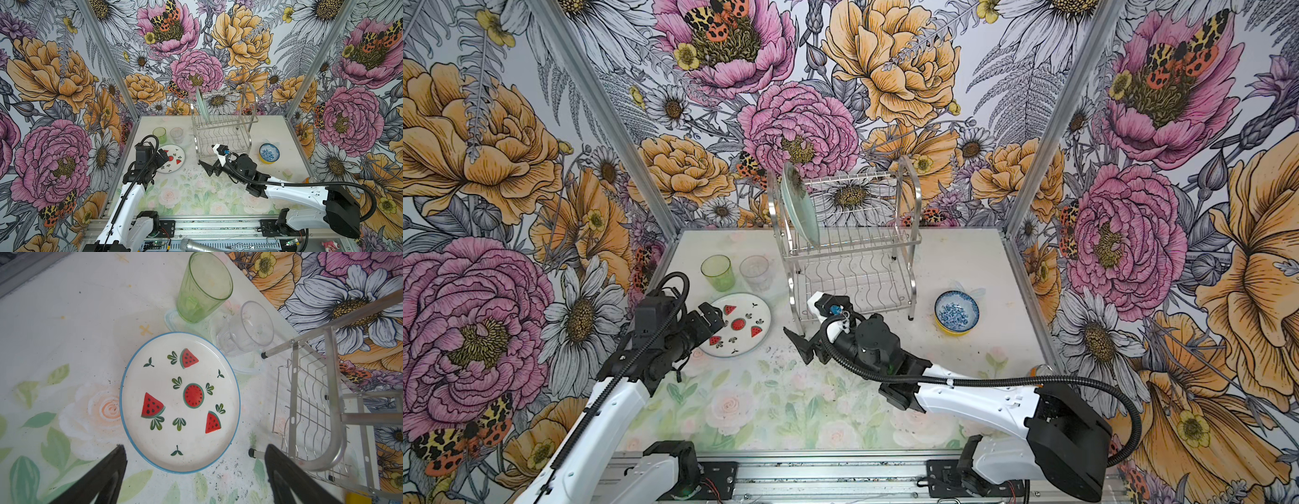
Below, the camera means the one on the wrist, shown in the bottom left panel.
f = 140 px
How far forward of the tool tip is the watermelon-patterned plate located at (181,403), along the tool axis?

Approx. 5.0 inches

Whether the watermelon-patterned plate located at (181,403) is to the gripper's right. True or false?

False

